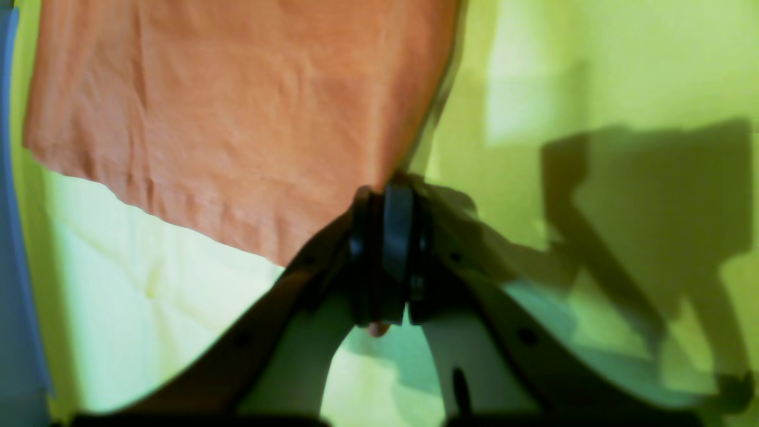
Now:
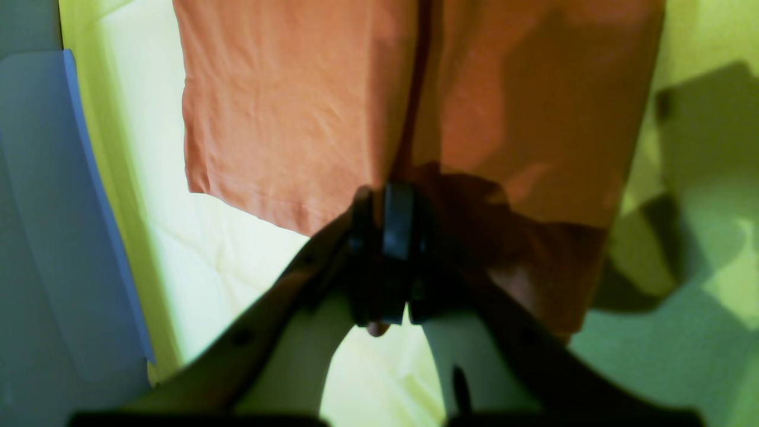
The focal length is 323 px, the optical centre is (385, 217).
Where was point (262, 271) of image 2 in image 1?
[218, 305]
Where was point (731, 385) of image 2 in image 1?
out of view
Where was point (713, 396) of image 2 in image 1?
out of view
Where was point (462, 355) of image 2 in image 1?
on the gripper
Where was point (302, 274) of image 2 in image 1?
on the gripper
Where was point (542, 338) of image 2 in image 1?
on the gripper
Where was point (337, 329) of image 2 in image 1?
on the gripper
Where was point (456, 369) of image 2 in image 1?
on the gripper
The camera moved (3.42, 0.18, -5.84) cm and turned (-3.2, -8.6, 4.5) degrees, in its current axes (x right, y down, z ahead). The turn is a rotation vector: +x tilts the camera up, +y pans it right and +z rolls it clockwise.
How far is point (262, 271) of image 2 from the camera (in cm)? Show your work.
In image 1: (218, 305)
Lens distortion: small
With the camera's turn undone = (218, 305) rotated by (3.2, 8.6, -4.5) degrees = (283, 291)
Shift in x = 283 − 262 = 21 px
Pixels from centre = 283 − 385 = -102 px
Depth = (focal length × move right − pixels from centre × move ahead) / shift = (323 × 3.42 − (-102) × (-5.84)) / 21 = (1104.66 − 595.68) / 21 = 508.98 / 21 = 24.2 cm
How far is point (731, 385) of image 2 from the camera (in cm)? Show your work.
In image 1: out of view, so can't triangulate
Depth by eye ≈ 9.3 cm
